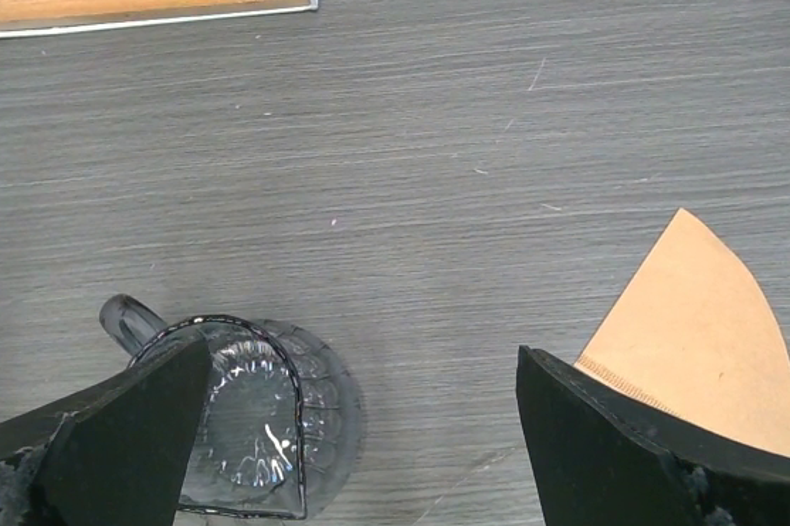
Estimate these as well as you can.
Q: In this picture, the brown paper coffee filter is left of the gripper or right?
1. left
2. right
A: 2. right
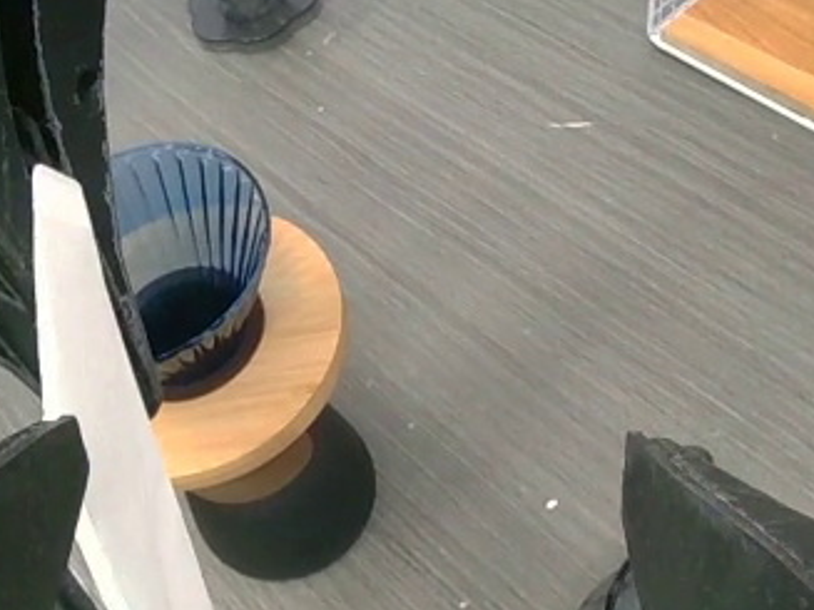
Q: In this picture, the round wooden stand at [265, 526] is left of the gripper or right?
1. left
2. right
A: 1. left
